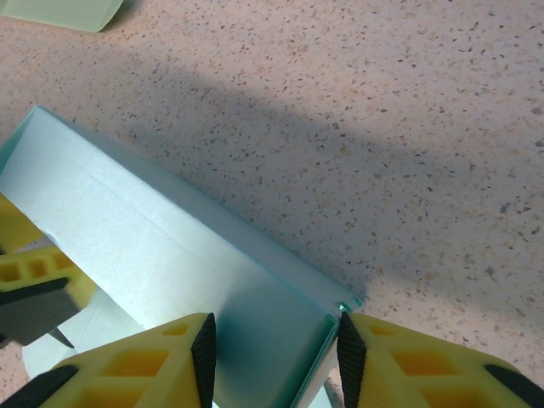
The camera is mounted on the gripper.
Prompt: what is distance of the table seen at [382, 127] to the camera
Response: Roughly 7.5 inches.

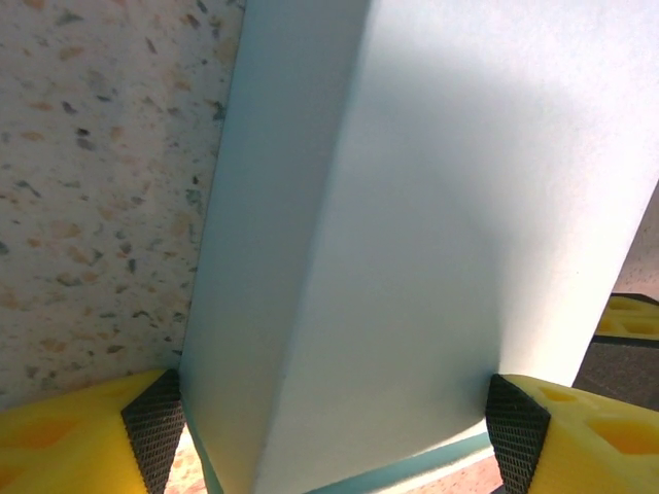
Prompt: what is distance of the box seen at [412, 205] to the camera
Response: Roughly 2.6 inches.

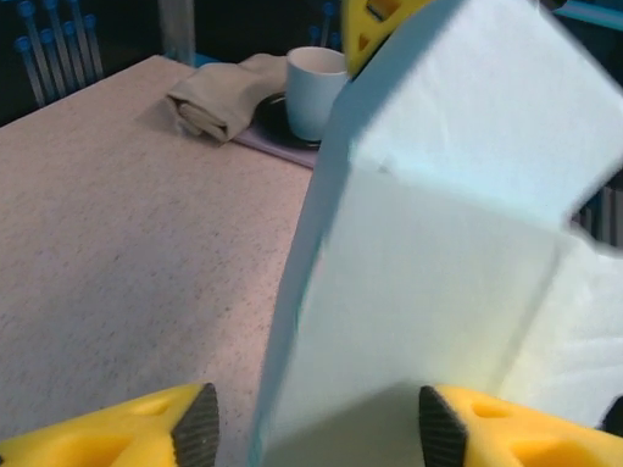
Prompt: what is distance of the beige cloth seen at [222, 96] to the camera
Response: Roughly 25.8 inches.

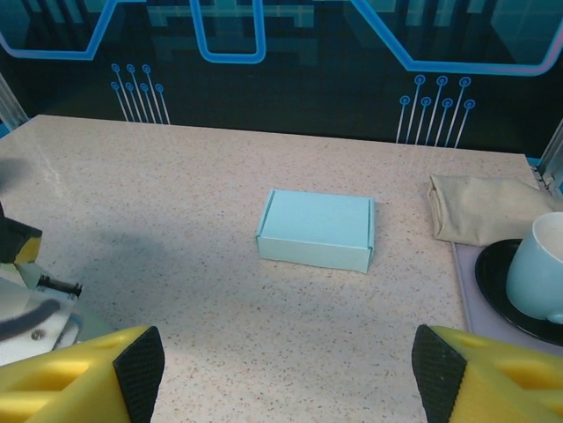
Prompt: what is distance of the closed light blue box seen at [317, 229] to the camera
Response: Roughly 18.2 inches.

